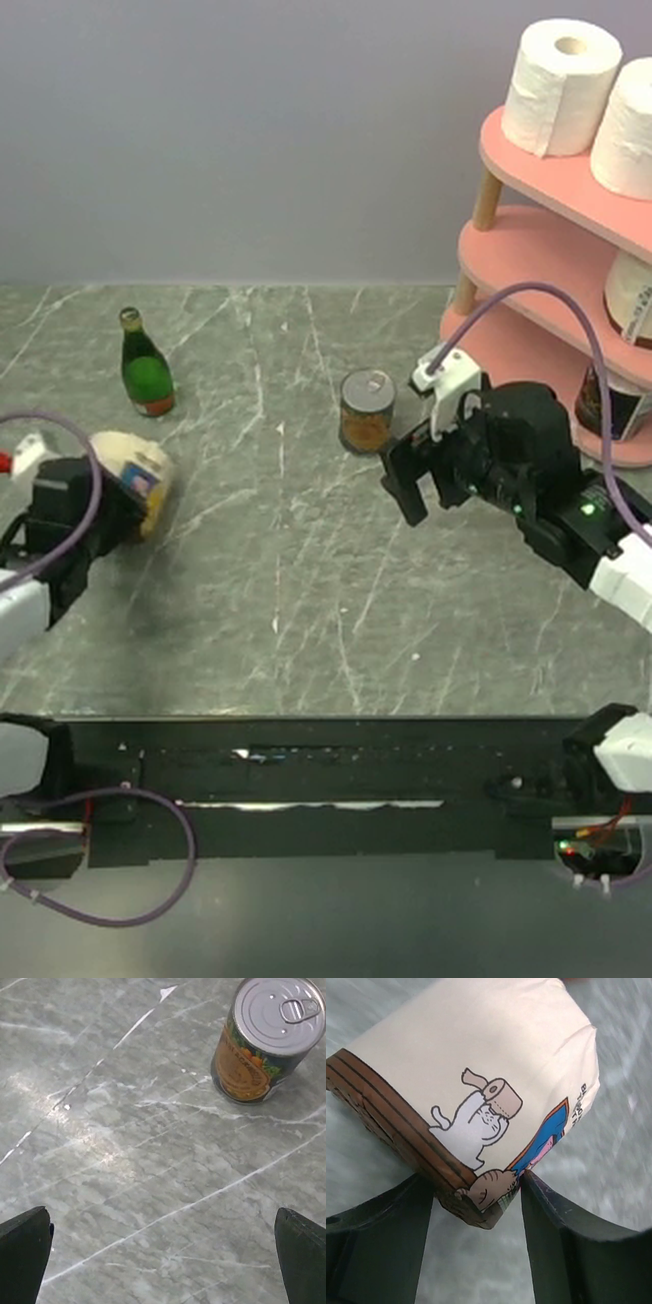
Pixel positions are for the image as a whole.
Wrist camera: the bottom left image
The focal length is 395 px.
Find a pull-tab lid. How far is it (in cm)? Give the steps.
Position in the image: (267, 1035)
Endpoints: (233, 1012), (324, 1012)
Apparent span = 324 - 233 = 91 px
Real span ≈ 7.1 cm
Depth = focal length · real span / apparent span = 395 · 7.1 / 91 = 30.8 cm
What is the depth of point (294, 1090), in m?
0.403
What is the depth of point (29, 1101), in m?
0.382
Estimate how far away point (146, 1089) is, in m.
0.392
